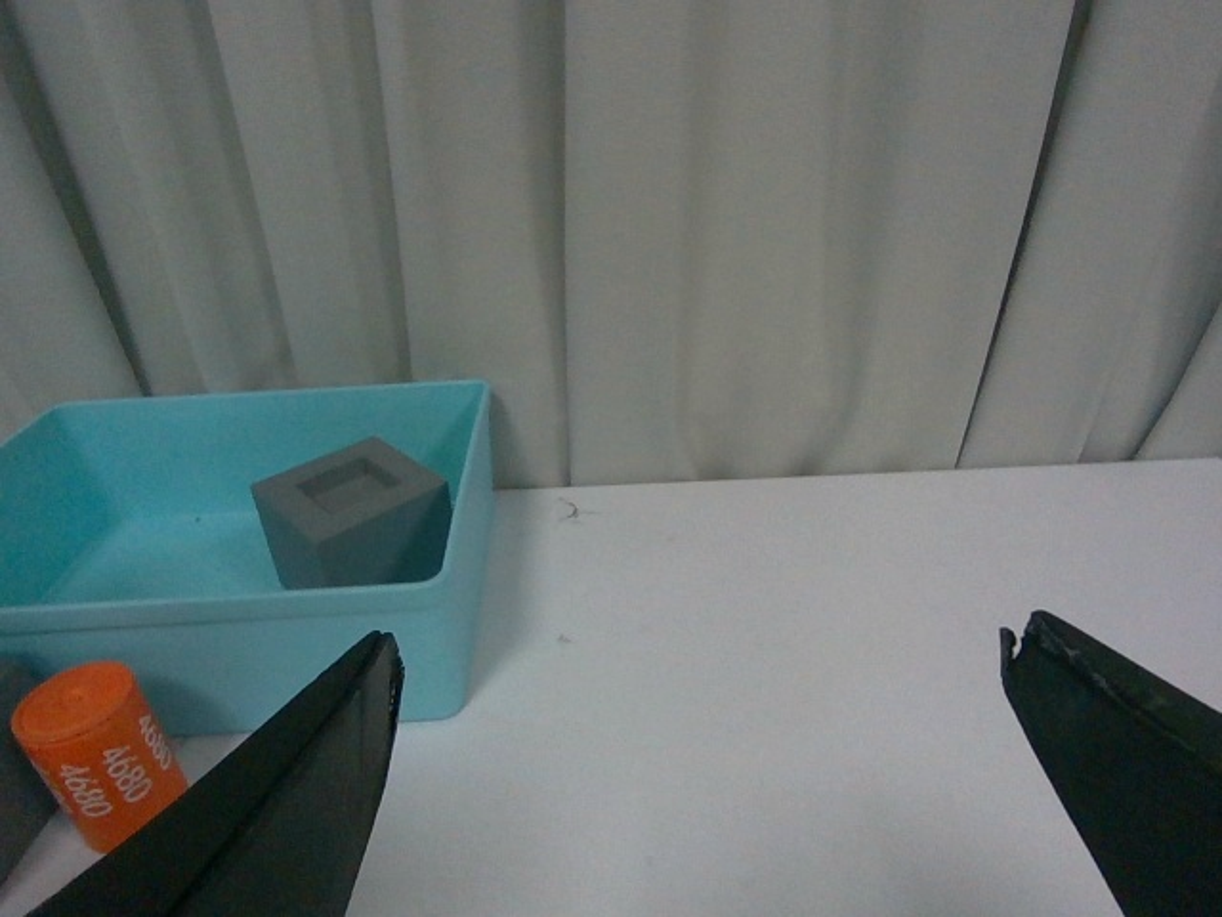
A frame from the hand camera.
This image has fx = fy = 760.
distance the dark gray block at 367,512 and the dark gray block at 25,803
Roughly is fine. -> 21 cm.
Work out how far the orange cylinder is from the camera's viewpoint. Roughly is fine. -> 32 cm.
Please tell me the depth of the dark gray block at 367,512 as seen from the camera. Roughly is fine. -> 45 cm.
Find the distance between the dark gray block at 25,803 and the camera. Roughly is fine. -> 36 cm.
